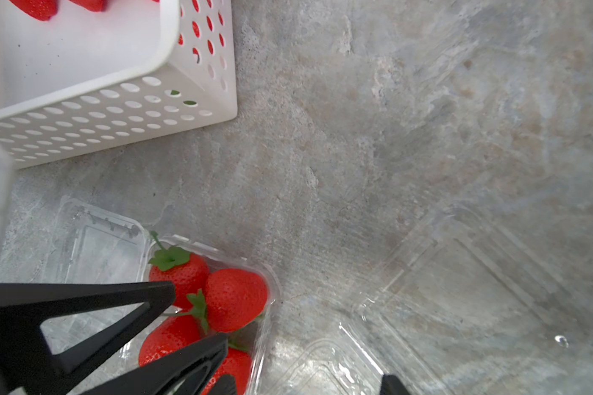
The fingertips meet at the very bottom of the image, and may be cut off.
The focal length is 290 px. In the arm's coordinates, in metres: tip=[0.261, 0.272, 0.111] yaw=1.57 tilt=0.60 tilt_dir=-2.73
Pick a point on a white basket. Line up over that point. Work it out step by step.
White basket: pixel (81, 101)
Where the gripper would land: (354, 321)
Error right in the image ≈ -0.150 m
Error up in the image ≈ 0.124 m
Image right, in the arm's axes = (cos(yaw), sin(yaw)) = (cos(1.57), sin(1.57)) = (0.001, 1.000)
Image up, in the arm's axes = (-sin(yaw), cos(yaw)) = (-1.000, 0.001)
Move = error right × image right + error up × image up = -0.150 × (0.001, 1.000) + 0.124 × (-1.000, 0.001) = (-0.124, -0.150) m
New position = tip + move = (0.261, 0.272) + (-0.124, -0.150) = (0.137, 0.122) m
Length of the move = √((-0.124)² + (-0.150)²) = 0.195 m
Already lined up (within 0.02 m)? 0.195 ≥ 0.02, so no
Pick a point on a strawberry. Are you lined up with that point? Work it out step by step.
Strawberry: pixel (182, 267)
Where the gripper would land: (354, 321)
Error right in the image ≈ -0.109 m
Error up in the image ≈ 0.033 m
Image right, in the arm's axes = (cos(yaw), sin(yaw)) = (cos(1.57), sin(1.57)) = (0.001, 1.000)
Image up, in the arm's axes = (-sin(yaw), cos(yaw)) = (-1.000, 0.001)
Move = error right × image right + error up × image up = -0.109 × (0.001, 1.000) + 0.033 × (-1.000, 0.001) = (-0.033, -0.109) m
New position = tip + move = (0.261, 0.272) + (-0.033, -0.109) = (0.228, 0.163) m
Length of the move = √((-0.033)² + (-0.109)²) = 0.114 m
Lined up (within 0.02 m)? 0.114 ≥ 0.02, so no
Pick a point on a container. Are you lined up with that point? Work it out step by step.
Container: pixel (103, 247)
Where the gripper would land: (354, 321)
Error right in the image ≈ -0.219 m
Error up in the image ≈ 0.045 m
Image right, in the arm's axes = (cos(yaw), sin(yaw)) = (cos(1.57), sin(1.57)) = (0.001, 1.000)
Image up, in the arm's axes = (-sin(yaw), cos(yaw)) = (-1.000, 0.001)
Move = error right × image right + error up × image up = -0.219 × (0.001, 1.000) + 0.045 × (-1.000, 0.001) = (-0.045, -0.219) m
New position = tip + move = (0.261, 0.272) + (-0.045, -0.219) = (0.216, 0.053) m
Length of the move = √((-0.045)² + (-0.219)²) = 0.224 m
Lined up (within 0.02 m)? 0.224 ≥ 0.02, so no
